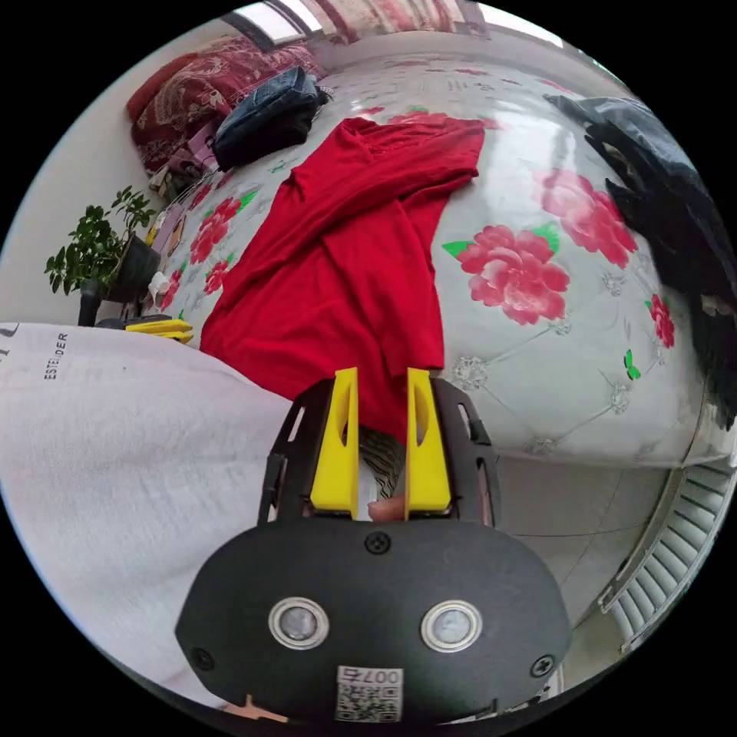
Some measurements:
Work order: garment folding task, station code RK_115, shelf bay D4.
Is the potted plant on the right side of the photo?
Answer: No
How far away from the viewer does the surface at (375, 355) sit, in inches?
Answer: Roughly 8.8 inches
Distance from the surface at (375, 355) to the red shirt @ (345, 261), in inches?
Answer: Roughly 5.3 inches
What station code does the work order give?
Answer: RK_115
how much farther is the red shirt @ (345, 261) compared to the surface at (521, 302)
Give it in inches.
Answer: Roughly 2.4 inches
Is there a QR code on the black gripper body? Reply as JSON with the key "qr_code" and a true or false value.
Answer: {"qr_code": true}
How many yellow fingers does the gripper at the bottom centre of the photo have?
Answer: Two
